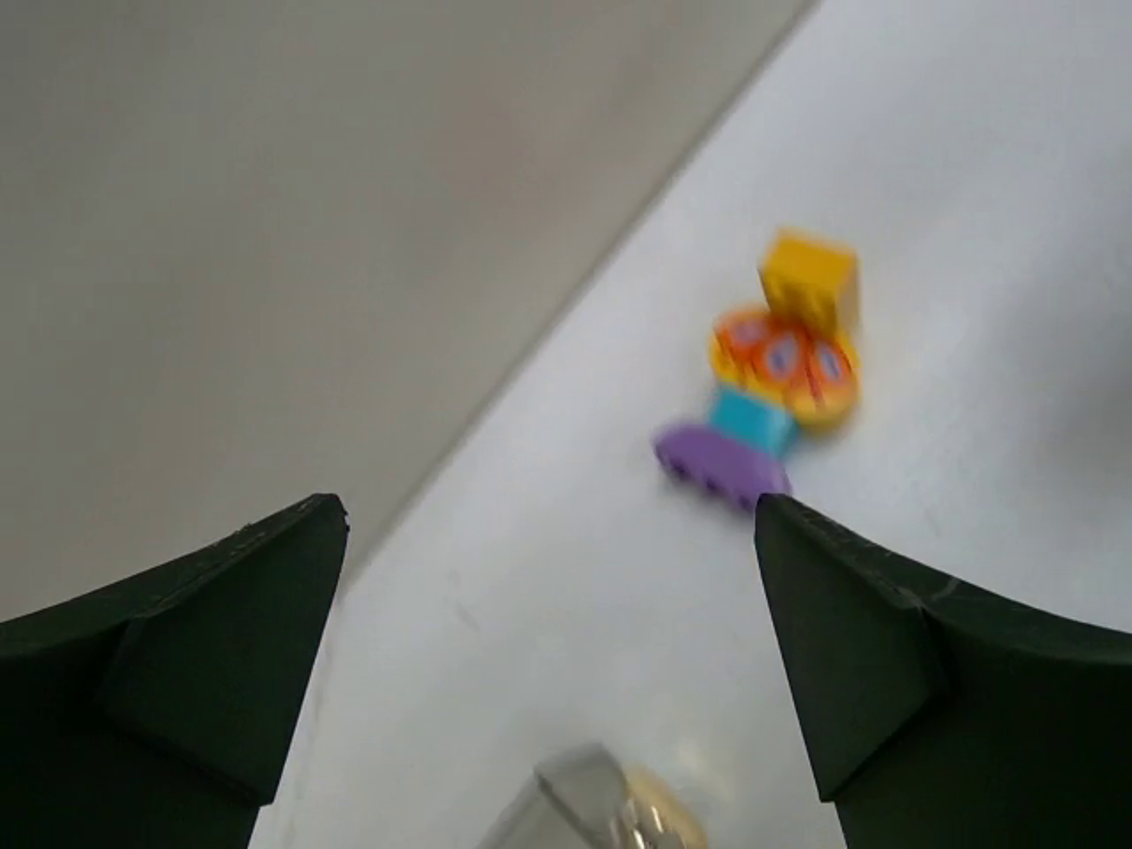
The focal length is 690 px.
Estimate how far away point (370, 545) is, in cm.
37.0
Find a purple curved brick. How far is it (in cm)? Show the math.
Location: (733, 469)
Opposite edges: (710, 491), (735, 440)
Size in the image = sqrt((735 - 710)^2 + (491 - 440)^2) = 57 px
Physical size ≈ 2.3 cm
Distance from the camera = focal length * physical size / size in the image = 690 * 2.3 / 57 = 27.8 cm
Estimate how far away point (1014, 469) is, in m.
0.267
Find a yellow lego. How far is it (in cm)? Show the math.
Location: (807, 273)
Opposite edges: (799, 321), (826, 242)
Size in the image = sqrt((826 - 799)^2 + (321 - 242)^2) = 83 px
Physical size ≈ 3.1 cm
Distance from the camera = focal length * physical size / size in the image = 690 * 3.1 / 83 = 25.8 cm
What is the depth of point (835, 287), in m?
0.247
